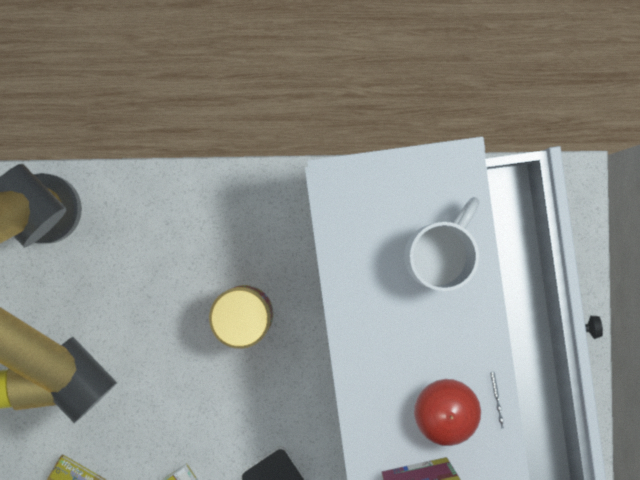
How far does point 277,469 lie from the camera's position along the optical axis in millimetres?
1584

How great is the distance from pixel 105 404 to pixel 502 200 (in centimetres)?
57.4

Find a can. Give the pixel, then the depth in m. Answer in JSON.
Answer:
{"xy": [241, 316], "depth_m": 1.484}

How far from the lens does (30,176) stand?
1.452m

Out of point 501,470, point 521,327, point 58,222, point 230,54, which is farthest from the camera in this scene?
point 230,54

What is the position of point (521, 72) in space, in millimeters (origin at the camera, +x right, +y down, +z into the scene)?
(413, -343, 2526)

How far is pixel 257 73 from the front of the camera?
252.6 cm

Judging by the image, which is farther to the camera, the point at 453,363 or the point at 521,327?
the point at 521,327

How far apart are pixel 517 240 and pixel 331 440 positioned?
1.200ft

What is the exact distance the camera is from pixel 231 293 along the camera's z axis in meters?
1.484

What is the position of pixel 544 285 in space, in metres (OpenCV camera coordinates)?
(0.263, 0.053, 1.446)

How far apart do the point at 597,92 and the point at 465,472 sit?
1383mm

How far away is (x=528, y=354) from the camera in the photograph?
145.1 cm

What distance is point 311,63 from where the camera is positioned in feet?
8.289

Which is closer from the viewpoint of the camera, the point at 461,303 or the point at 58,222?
the point at 461,303

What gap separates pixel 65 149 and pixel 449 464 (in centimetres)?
146.7

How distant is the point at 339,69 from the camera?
252.6 cm

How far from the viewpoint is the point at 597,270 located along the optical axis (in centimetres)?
159.4
